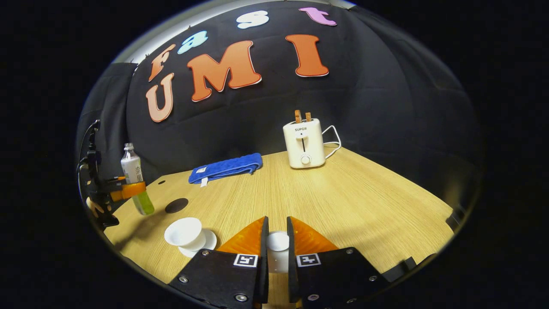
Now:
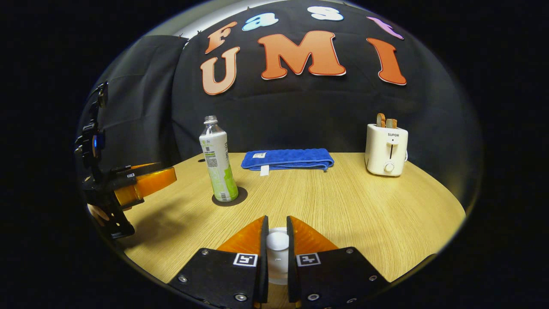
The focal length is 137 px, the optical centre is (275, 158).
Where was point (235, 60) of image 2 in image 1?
[170, 87]
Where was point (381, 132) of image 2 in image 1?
[289, 129]
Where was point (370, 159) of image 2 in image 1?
[288, 155]
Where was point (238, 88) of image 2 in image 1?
[177, 112]
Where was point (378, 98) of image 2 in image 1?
[299, 95]
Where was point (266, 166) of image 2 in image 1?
[205, 178]
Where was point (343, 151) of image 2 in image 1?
[276, 151]
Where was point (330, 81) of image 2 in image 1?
[250, 90]
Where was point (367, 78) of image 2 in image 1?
[284, 78]
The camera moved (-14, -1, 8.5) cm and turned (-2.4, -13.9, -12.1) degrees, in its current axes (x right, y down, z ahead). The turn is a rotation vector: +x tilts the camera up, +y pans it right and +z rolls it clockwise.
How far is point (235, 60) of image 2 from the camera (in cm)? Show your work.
Match in image 1: (170, 87)
Lens distortion: too large to triangulate
Depth ≈ 51.4 cm
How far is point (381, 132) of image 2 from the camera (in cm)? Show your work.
Match in image 1: (289, 129)
Lens distortion: too large to triangulate
Depth ≈ 30.3 cm
